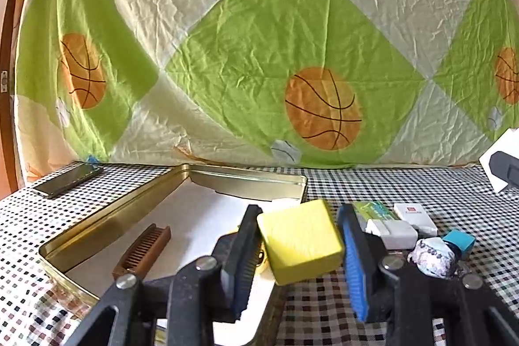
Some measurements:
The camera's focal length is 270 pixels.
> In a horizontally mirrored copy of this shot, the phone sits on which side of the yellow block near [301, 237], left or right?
right
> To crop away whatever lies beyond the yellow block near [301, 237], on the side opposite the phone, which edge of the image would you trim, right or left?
right
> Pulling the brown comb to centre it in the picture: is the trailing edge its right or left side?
left
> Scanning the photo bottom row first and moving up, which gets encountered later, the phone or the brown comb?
the phone
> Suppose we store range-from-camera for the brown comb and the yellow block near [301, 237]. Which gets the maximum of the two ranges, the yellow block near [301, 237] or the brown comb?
the brown comb
